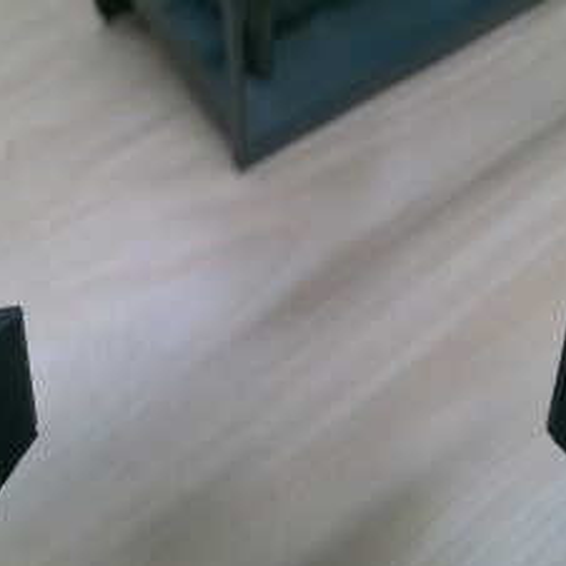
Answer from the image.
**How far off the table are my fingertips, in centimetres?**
3.4

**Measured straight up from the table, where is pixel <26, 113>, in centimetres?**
0.0

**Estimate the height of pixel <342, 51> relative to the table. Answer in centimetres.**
1.7

